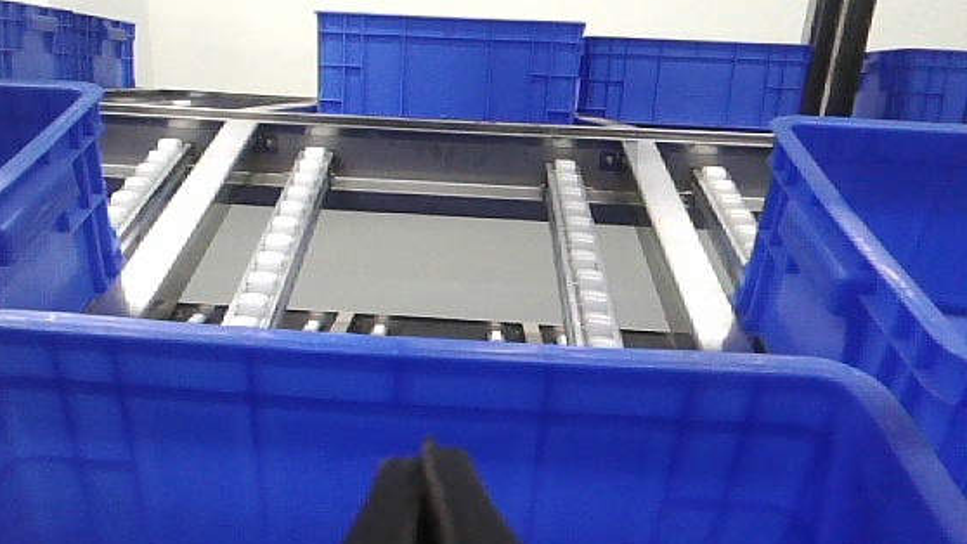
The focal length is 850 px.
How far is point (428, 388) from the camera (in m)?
0.392
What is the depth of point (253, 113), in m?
1.034
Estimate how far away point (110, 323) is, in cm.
39.4
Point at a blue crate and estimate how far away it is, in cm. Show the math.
Location: (395, 66)
Opposite edges: (319, 62), (577, 73)
Size in the image = sqrt((577 - 319)^2 + (73 - 62)^2) = 258 px
Actual size ≈ 40.0 cm
Depth = focal length * actual size / size in the image = 850 * 40.0 / 258 = 131.8 cm
